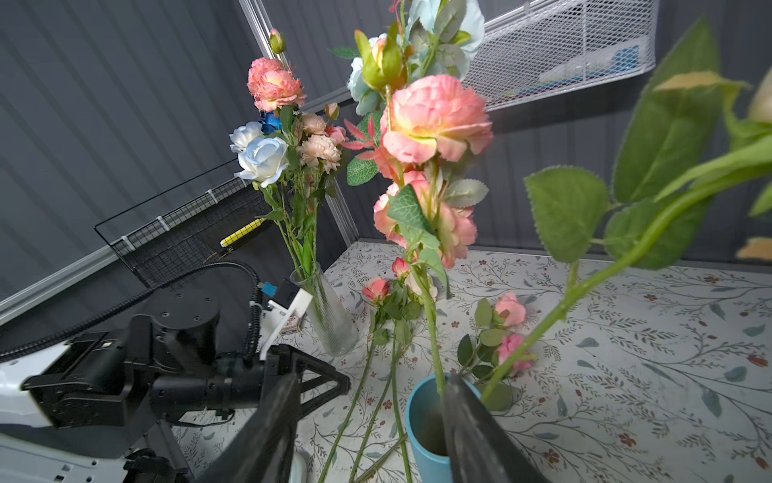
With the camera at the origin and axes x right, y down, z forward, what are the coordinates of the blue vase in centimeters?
(5.0, 15.4, 25.4)
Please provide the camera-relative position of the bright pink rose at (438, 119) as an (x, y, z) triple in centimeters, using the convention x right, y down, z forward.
(3.9, -6.3, 15.7)
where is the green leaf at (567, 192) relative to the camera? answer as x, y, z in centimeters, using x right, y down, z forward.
(7.8, -1.6, 10.8)
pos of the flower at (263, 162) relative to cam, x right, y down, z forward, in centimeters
(-15.2, -9.7, 38.0)
